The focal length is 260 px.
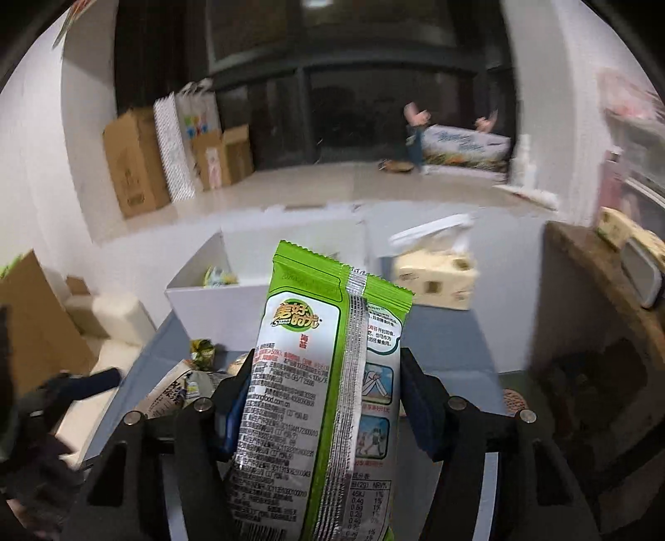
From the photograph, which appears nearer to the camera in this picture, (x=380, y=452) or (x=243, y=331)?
(x=380, y=452)

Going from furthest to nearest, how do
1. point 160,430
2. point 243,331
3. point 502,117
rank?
point 502,117 > point 243,331 > point 160,430

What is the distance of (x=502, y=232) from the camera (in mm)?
466

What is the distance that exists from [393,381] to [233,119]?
1.164m

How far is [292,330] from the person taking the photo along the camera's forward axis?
0.325 ft

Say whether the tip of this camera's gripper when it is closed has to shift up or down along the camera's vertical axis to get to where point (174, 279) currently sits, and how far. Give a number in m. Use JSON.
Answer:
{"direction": "up", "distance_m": 0.050}

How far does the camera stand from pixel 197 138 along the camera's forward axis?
0.692 metres

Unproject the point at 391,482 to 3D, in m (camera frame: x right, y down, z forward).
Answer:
(0.025, 0.077, 0.077)

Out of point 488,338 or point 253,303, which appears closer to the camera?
point 253,303

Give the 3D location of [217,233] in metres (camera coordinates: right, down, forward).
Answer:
(-0.217, -0.107, 0.464)

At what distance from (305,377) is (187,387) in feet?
0.704

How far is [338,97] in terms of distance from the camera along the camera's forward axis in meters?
0.788

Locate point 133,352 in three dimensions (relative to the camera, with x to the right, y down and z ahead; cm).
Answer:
(-71.2, 23.6, 71.6)

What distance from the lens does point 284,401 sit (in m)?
0.082

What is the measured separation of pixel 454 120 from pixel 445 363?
958mm

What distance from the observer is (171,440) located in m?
0.062

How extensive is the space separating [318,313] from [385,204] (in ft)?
1.398

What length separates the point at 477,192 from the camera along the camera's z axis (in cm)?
52.7

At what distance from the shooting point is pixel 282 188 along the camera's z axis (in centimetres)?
64.5

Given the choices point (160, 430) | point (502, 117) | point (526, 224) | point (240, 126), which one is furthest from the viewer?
point (240, 126)

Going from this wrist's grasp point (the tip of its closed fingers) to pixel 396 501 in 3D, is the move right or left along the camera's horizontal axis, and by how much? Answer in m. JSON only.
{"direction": "right", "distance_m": 0.066}

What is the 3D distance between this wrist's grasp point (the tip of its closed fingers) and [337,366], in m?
0.033

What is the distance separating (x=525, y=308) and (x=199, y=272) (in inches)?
31.84

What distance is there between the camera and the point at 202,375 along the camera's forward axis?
241 millimetres

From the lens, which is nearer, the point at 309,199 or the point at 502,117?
the point at 309,199

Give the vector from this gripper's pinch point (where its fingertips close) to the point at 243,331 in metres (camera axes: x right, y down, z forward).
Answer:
(-0.117, 0.023, 0.206)

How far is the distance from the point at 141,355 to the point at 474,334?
1.846 ft
